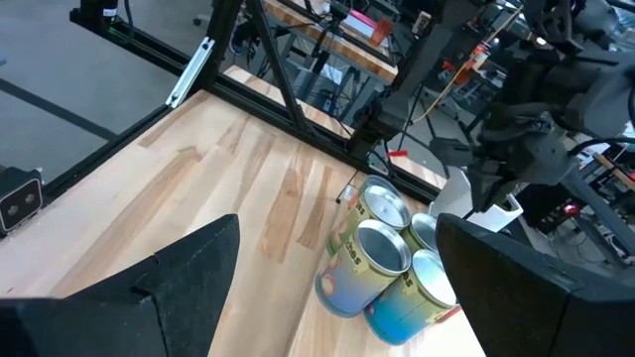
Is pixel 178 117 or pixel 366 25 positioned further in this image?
pixel 366 25

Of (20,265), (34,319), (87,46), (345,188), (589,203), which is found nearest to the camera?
(34,319)

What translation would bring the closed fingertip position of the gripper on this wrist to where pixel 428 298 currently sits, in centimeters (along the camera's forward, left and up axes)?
(21.0, -10.2, -10.2)

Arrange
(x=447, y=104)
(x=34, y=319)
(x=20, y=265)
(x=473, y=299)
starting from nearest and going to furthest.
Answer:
1. (x=34, y=319)
2. (x=473, y=299)
3. (x=20, y=265)
4. (x=447, y=104)

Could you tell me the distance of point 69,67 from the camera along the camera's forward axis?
6.124ft

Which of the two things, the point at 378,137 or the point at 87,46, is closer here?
the point at 378,137

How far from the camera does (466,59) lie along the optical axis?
3.494m

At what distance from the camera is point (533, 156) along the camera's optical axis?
1.123 feet

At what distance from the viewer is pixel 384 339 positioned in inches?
14.40

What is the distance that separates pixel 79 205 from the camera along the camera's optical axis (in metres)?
0.365

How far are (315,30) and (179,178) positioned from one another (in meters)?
1.284

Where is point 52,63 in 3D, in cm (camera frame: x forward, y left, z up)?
(181.7, 149.1, 64.6)

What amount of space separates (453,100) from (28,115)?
15.233 ft

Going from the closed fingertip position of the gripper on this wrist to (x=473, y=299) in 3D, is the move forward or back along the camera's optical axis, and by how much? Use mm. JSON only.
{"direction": "back", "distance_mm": 22}

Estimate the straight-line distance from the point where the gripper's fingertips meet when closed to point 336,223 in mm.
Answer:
445

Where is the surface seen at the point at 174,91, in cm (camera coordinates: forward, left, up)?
(58.0, 25.3, 15.5)

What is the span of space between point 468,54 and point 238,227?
3.994m

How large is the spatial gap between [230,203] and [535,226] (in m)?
3.605

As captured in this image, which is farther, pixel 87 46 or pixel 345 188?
pixel 87 46

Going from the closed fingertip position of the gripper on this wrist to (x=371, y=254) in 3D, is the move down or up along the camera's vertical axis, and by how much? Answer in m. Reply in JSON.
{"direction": "down", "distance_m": 0.062}

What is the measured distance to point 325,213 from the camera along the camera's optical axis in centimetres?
55.4

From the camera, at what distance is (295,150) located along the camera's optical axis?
658 mm

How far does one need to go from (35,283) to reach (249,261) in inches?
8.29

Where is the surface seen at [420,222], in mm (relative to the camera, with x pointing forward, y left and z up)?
(406, -132, -56)

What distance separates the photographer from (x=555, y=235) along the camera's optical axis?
3.278 meters

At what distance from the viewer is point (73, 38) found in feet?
6.876

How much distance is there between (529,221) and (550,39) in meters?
3.543
